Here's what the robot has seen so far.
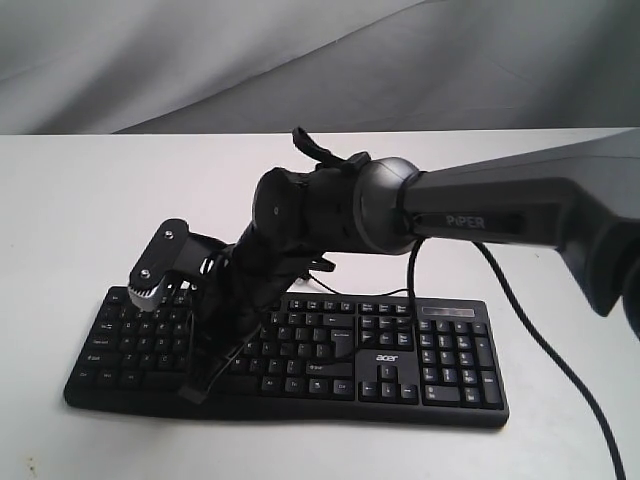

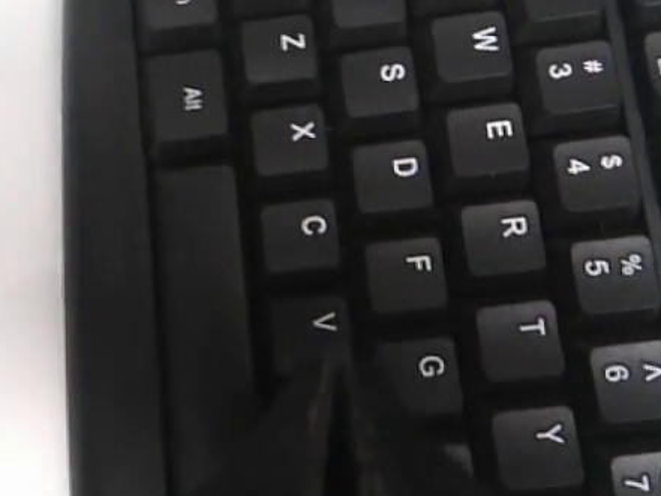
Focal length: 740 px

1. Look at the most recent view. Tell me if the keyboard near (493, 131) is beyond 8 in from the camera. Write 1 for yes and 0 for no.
0
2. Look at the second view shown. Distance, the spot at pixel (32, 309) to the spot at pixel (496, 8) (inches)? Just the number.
4.7
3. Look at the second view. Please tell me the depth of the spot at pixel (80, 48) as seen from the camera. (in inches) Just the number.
6.2
